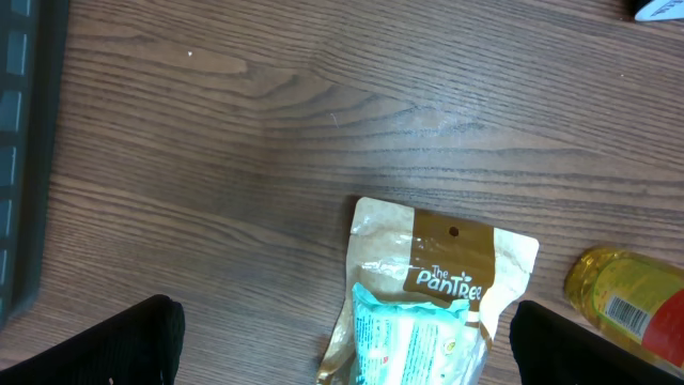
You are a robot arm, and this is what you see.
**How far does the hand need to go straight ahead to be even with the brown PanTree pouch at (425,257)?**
About 12.8 cm.

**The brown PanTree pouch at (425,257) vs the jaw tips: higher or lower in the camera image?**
Higher.

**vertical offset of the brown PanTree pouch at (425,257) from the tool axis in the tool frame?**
Down: 7.5 cm.

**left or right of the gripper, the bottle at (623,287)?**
Right.

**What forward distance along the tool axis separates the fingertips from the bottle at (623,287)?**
About 11.0 cm.

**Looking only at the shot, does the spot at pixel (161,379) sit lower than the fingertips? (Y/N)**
Y.

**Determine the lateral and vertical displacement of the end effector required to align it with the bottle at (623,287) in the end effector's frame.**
Right: 19.0 cm, then down: 8.7 cm.

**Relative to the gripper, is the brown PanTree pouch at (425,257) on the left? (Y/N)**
N.

